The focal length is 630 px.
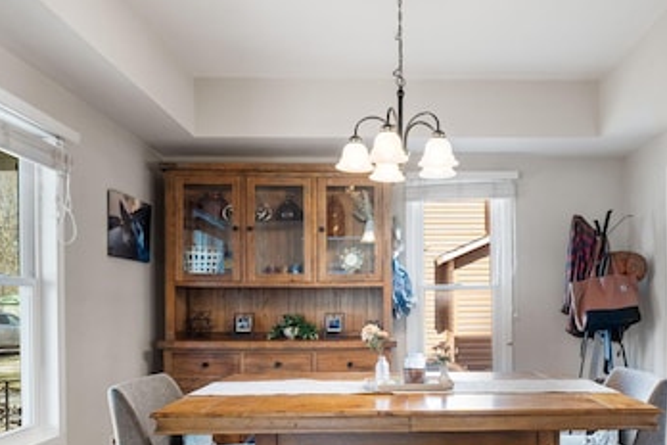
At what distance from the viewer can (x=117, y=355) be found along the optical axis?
4.05 metres

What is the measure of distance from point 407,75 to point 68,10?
2.16m

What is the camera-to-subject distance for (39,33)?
2.88 m

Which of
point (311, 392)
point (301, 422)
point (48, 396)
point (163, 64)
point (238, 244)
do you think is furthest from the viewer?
point (238, 244)

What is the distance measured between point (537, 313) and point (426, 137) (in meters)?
1.62

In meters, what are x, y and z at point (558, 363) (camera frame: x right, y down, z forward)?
(1.75, 1.09, 4.67)

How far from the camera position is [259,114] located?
14.5 feet

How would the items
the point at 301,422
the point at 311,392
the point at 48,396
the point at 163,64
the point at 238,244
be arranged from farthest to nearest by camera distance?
the point at 238,244 > the point at 163,64 > the point at 48,396 > the point at 311,392 > the point at 301,422

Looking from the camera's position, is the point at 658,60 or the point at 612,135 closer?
the point at 658,60

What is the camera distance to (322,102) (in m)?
4.38

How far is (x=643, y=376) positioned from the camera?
2601 mm

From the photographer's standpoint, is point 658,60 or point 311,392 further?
point 658,60

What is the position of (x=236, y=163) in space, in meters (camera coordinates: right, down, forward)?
(-0.67, -0.40, 4.70)

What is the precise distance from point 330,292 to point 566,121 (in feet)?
6.87

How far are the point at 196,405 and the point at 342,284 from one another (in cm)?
231

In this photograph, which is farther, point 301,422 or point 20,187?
point 20,187

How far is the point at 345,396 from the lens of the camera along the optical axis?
8.13ft

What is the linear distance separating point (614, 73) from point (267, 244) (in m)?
2.62

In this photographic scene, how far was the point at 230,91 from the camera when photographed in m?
4.46

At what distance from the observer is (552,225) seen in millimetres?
4791

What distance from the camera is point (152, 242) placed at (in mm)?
4743

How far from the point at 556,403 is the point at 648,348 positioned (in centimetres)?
245

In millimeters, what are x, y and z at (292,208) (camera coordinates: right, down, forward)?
(-281, -89, 4684)
